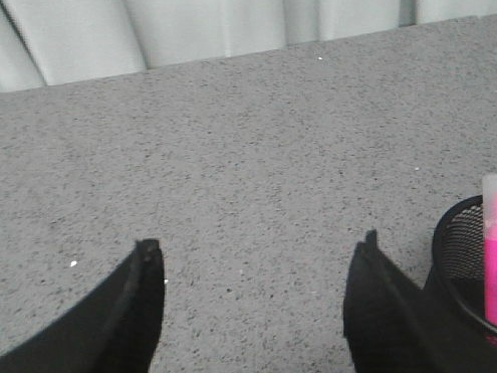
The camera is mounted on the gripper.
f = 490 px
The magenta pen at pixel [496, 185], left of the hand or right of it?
Right

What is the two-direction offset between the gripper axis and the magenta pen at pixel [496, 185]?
13.1cm to the right, 4.8cm down

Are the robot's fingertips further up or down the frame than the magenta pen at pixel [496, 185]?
Down

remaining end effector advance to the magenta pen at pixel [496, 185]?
14.3cm

